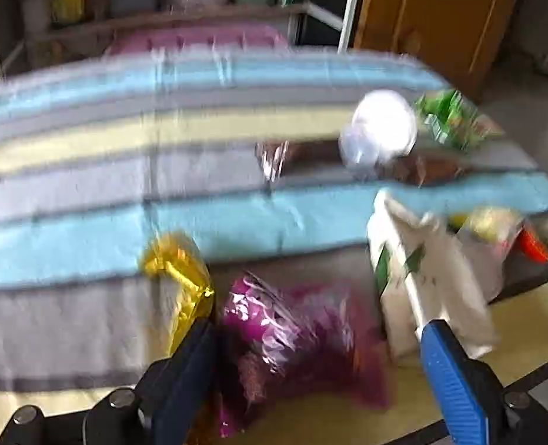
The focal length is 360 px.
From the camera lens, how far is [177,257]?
0.501 ft

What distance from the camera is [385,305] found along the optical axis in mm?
153

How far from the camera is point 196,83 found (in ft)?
1.031

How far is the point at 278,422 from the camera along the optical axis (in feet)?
0.399

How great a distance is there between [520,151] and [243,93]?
270 millimetres

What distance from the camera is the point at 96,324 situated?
0.144 meters

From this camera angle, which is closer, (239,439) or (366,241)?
(239,439)

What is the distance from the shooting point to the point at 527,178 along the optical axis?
253 mm

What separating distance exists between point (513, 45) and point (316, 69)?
3.164 m

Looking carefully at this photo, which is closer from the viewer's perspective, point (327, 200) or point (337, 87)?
point (327, 200)

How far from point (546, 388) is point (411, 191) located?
148 millimetres

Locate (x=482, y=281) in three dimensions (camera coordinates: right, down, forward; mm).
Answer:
(109, 31, 167)

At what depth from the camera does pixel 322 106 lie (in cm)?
29.8

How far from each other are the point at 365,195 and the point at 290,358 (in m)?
0.139

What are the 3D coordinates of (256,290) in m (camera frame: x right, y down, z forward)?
(-0.006, 0.022, 0.117)

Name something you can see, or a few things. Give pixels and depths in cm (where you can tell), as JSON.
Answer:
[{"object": "gold wrapper", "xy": [182, 285]}, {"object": "purple foil wrapper", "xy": [298, 344], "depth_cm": 10.3}, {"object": "striped table", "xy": [87, 203], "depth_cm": 19.5}]

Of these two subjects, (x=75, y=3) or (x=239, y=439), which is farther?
(x=75, y=3)

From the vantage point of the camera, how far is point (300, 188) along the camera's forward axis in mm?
217
